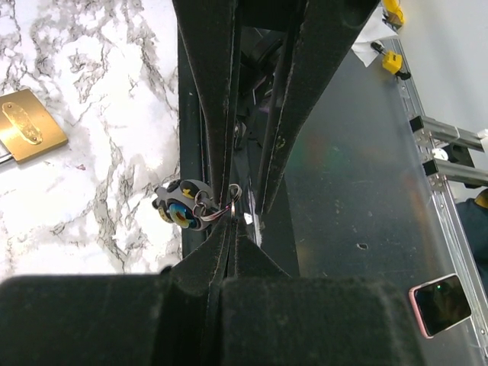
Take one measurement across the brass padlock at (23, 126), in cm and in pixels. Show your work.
Physical size ≈ 6.7 cm
Edge pixels: (9, 94), (36, 156)
Apparent size = √((36 - 9)² + (156 - 94)²) = 68 px
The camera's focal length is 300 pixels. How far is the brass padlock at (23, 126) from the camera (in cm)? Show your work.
Distance = focal length × physical size / apparent size = 300 × 6.7 / 68 = 29.6 cm
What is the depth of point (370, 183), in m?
0.544
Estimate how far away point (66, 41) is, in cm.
35.7
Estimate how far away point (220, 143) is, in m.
0.101
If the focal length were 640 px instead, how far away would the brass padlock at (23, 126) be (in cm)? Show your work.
Distance = focal length × physical size / apparent size = 640 × 6.7 / 68 = 63.1 cm
